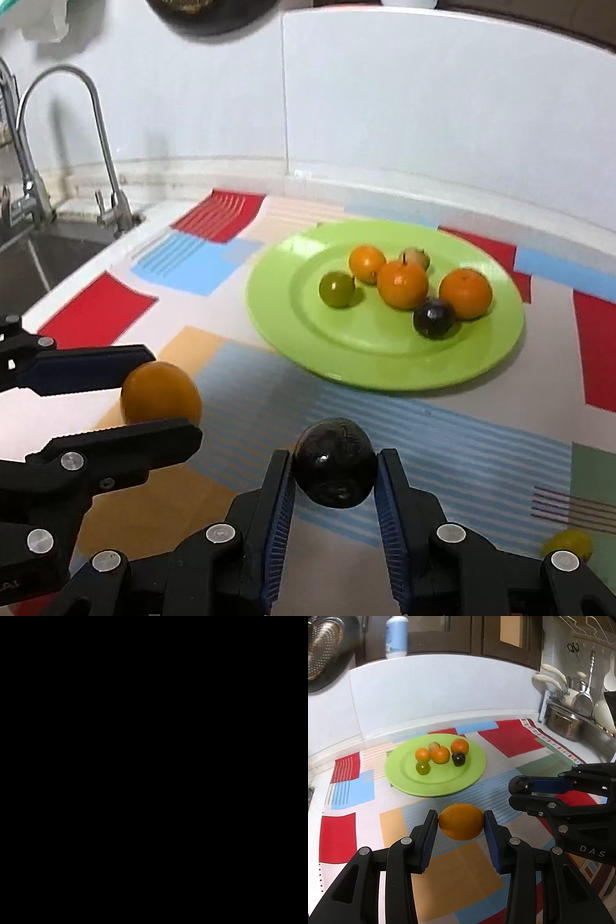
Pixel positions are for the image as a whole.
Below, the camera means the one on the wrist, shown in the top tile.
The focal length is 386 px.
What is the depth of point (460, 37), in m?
0.25
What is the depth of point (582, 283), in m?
0.33
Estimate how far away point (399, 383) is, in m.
0.23
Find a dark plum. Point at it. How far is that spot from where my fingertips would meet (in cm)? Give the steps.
Where the fingertips would meet: pixel (337, 463), depth: about 12.9 cm
Dark plum: pixel (336, 470), depth: about 10.8 cm
Ahead = object depth - fingertip depth = 10.8 - 12.9 = -2.1 cm
Right of the fingertips: about -0.1 cm
Down from the fingertips: about -0.4 cm
Straight-line distance = sqrt(ahead^2 + right^2 + down^2) = sqrt((-2.1)^2 + (-0.1)^2 + (-0.4)^2) = 2.1 cm
